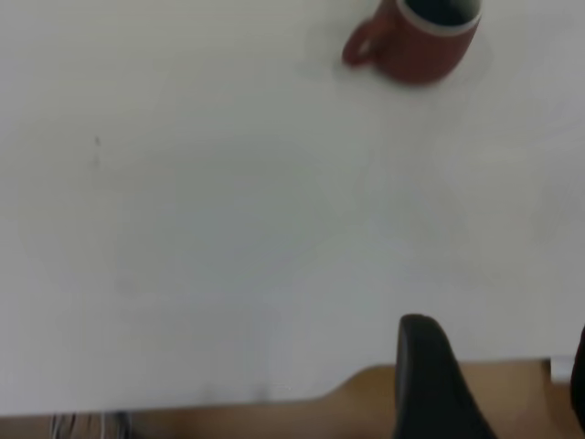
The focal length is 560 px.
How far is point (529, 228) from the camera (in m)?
0.512
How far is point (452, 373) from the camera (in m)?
0.098
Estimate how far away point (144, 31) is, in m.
0.532
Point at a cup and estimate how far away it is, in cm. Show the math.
Location: (420, 51)
Endpoints: (346, 42), (471, 42)
Size in the image = 471 - 346 = 125 px
Physical size ≈ 10.7 cm
Depth = focal length * physical size / size in the image = 560 * 10.7 / 125 = 47.9 cm
